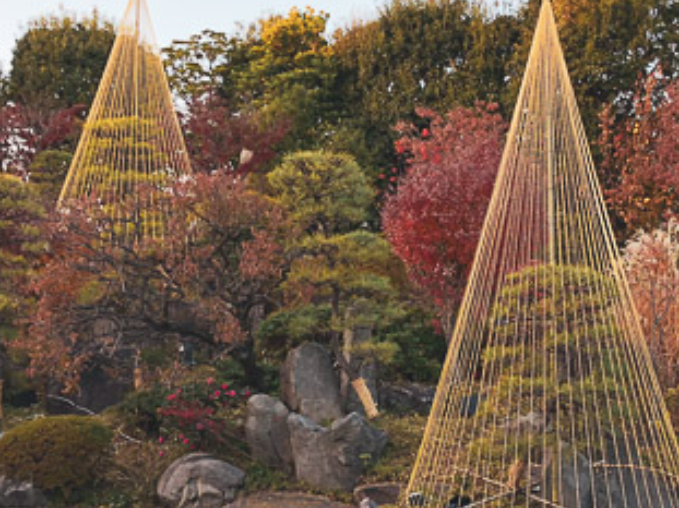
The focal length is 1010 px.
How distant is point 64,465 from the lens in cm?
1050

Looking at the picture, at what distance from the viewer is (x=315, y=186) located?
10959 millimetres

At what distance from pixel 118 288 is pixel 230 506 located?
2851 mm

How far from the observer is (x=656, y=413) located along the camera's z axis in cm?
849

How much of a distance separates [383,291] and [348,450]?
193 centimetres

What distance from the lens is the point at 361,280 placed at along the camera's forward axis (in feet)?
35.6

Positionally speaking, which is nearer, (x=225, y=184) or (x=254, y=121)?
(x=225, y=184)

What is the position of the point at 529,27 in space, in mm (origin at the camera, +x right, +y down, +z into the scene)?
(3355, -4025, 17616)

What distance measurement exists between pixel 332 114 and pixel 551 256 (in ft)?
41.3

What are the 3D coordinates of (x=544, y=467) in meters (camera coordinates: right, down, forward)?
(1.69, 1.76, 8.22)

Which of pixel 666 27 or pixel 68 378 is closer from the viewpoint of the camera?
pixel 68 378

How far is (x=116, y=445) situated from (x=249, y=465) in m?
1.50

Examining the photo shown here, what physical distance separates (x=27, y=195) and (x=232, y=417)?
12.2ft

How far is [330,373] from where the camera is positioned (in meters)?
11.0

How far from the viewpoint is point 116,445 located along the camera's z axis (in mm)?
11067

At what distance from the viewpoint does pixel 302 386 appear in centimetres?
1089

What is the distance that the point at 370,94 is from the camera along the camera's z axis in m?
19.0

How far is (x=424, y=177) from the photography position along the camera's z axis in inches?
486

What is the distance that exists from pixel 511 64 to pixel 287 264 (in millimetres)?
8110

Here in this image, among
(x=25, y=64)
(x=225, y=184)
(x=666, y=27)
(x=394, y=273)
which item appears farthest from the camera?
(x=25, y=64)

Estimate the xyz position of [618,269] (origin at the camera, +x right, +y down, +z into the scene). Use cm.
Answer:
(218, 12, 772)

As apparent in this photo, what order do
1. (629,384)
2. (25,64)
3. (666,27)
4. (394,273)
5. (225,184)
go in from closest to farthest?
(629,384)
(225,184)
(394,273)
(666,27)
(25,64)

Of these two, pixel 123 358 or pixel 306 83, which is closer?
pixel 123 358
